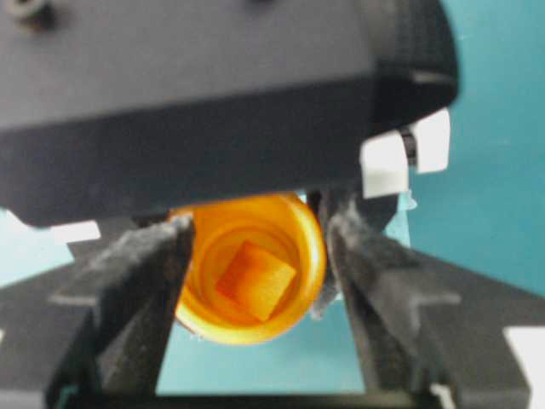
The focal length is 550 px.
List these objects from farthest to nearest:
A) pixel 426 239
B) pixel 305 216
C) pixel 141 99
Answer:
pixel 426 239, pixel 305 216, pixel 141 99

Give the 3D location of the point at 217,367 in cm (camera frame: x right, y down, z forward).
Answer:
(-2.6, 8.0, 28.4)

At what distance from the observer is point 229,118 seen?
0.260 feet

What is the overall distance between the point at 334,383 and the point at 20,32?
0.24m

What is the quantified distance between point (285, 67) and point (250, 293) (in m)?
0.14

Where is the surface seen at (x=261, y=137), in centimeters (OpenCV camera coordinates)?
(-0.1, -1.1, 8.0)

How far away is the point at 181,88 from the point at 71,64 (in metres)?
0.02

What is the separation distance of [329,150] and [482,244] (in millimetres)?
211

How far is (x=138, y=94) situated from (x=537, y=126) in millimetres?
266

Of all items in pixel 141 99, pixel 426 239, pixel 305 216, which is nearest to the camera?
pixel 141 99

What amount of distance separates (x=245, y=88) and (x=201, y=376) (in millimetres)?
229

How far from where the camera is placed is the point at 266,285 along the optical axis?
0.20 meters

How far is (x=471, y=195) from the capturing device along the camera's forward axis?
0.28 metres

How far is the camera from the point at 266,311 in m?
0.20

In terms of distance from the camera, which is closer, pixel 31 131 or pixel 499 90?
pixel 31 131

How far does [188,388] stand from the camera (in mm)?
283

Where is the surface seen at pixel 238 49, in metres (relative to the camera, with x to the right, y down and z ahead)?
(-0.004, -0.022, 0.074)

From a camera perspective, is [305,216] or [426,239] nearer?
[305,216]

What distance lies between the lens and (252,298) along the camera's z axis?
0.661 feet

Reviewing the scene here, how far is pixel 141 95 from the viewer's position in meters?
0.07

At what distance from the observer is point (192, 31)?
2.96 inches

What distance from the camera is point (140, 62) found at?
74 mm

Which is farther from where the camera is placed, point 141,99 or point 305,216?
point 305,216
